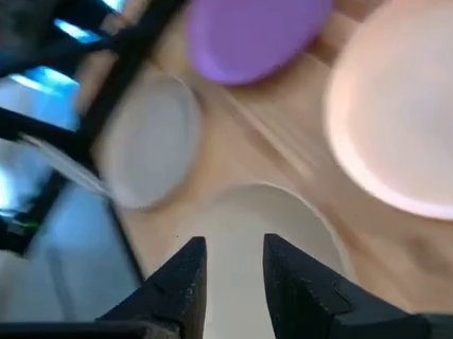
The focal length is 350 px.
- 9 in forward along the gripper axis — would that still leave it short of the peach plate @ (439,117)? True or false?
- false
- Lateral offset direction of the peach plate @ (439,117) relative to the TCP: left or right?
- right
